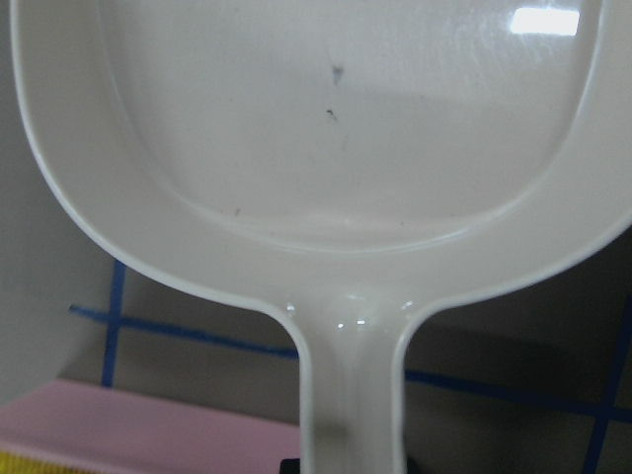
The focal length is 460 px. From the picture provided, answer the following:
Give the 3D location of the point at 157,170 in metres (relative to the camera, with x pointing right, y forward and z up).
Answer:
(-0.067, 0.193, 0.029)

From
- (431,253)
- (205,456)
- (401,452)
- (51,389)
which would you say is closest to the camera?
(401,452)

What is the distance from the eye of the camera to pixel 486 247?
0.576ft

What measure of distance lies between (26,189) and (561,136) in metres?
0.38

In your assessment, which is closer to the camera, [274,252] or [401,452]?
[401,452]

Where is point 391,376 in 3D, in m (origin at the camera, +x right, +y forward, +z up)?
(0.025, 0.151, -0.045)

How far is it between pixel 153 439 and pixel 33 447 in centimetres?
7.3

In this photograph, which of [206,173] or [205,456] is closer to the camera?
[206,173]

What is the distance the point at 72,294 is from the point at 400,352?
32.2 centimetres

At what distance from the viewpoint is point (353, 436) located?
5.93 inches

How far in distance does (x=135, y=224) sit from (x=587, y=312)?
327 millimetres

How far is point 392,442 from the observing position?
0.15m

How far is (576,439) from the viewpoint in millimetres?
358

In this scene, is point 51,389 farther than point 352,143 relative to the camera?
Yes

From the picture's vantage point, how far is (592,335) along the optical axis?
347 millimetres

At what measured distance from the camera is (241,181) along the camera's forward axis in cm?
19.1

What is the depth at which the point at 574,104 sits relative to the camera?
179 mm

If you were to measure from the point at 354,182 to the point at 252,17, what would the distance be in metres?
0.08

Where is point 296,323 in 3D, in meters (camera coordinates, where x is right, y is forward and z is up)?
(-0.007, 0.161, -0.029)

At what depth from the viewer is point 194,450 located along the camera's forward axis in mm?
317

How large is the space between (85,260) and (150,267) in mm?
252

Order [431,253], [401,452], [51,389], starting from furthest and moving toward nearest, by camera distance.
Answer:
1. [51,389]
2. [431,253]
3. [401,452]

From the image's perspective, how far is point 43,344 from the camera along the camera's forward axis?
1.259 feet
